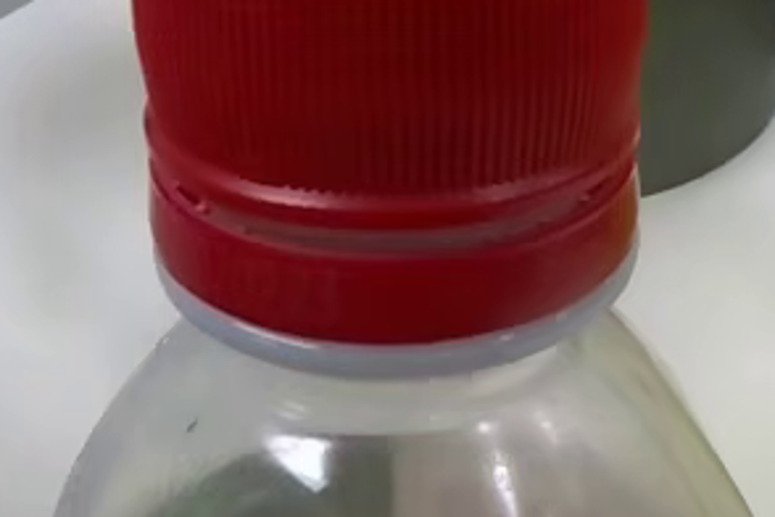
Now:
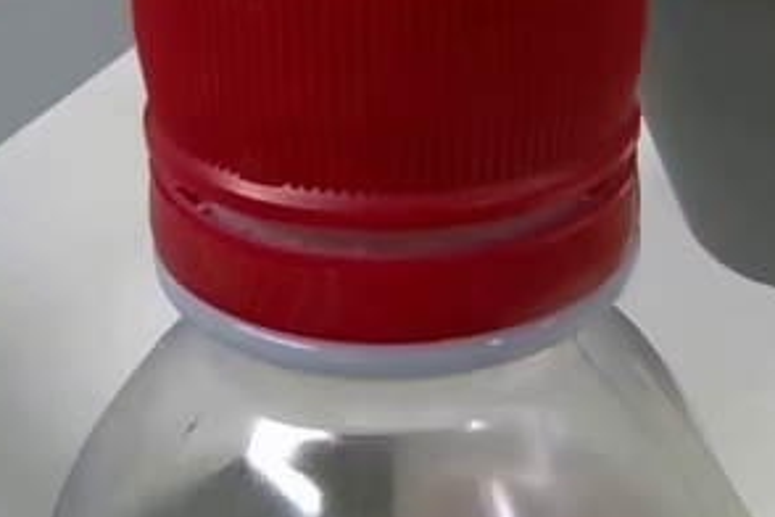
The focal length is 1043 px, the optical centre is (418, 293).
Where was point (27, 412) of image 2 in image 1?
out of view
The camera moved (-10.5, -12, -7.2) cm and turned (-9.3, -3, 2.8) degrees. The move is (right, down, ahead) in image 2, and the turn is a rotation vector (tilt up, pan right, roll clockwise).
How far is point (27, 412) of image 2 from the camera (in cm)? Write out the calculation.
In image 1: out of view, so can't triangulate
Depth ≈ 68.1 cm
